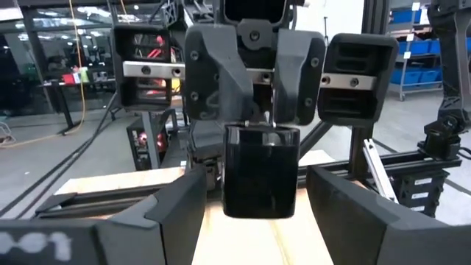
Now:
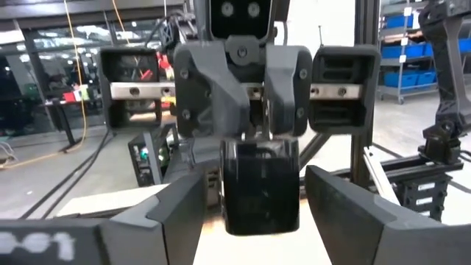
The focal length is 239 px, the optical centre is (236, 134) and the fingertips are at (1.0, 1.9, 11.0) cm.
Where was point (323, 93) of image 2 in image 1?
[334, 82]
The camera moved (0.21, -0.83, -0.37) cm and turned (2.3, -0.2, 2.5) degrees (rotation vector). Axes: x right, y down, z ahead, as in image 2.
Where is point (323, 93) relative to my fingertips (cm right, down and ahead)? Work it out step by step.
Same point in image 1: (334, 82)
Lens distortion: small
With the camera's turn undone = (334, 82) rotated by (-2.3, 0.2, -2.5) degrees = (332, 88)
Disparity in x = 332 - 323 = 9 px, too small to triangulate
Depth by eye ~ 16.6 cm
Right of the camera = (x - centre x) * depth / focal length = (323 - 236) * 16.6 / 239 = 6.0 cm
Down from the camera = (y - centre y) * depth / focal length = (93 - 134) * 16.6 / 239 = -2.8 cm
Offset = (right, down, depth) - fingertips = (6.0, -2.8, 16.6) - (1.0, 1.9, 11.0) = (5.0, -4.7, 5.6) cm
Between the fingers? no
